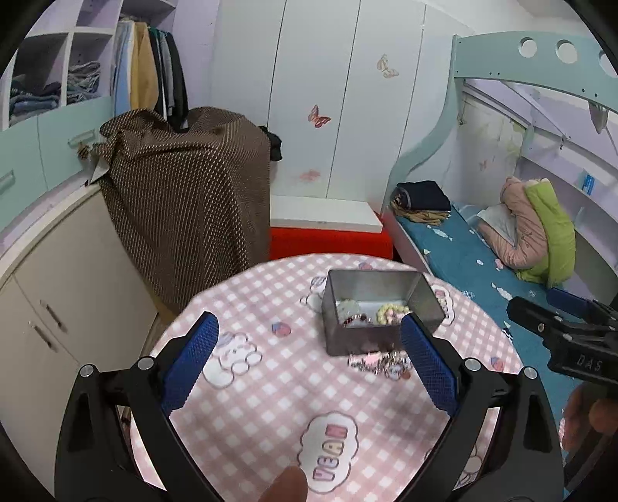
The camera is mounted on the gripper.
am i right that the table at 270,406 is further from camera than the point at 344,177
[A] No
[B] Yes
A
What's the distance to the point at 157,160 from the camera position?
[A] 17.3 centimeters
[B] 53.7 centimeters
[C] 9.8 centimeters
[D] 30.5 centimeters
B
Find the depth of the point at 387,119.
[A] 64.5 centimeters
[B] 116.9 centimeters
B
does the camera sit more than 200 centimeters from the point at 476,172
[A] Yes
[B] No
B
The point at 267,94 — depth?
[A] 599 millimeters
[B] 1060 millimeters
B
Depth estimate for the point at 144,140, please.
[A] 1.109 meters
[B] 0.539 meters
B
